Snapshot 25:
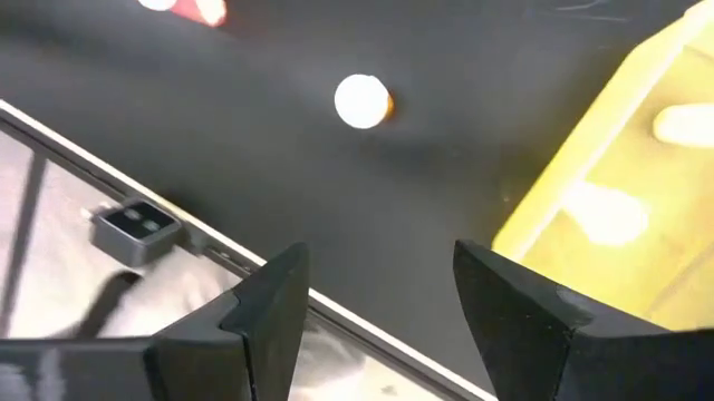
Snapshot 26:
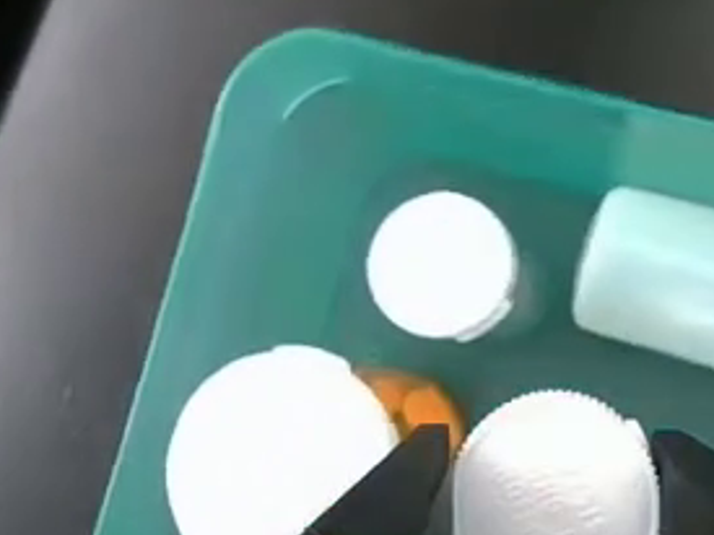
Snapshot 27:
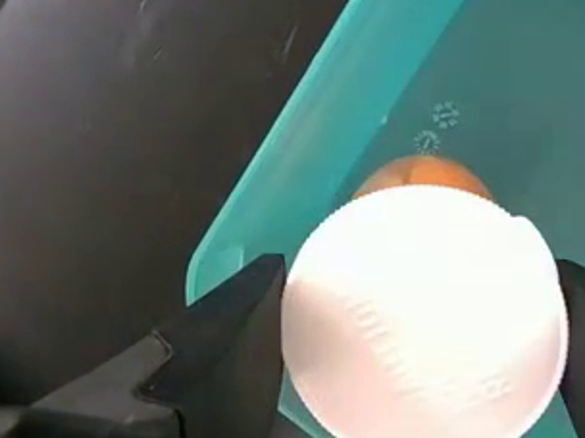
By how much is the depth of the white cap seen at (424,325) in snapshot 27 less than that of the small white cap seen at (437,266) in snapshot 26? 5.7 centimeters.
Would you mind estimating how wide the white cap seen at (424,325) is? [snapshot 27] 4.3 centimeters.
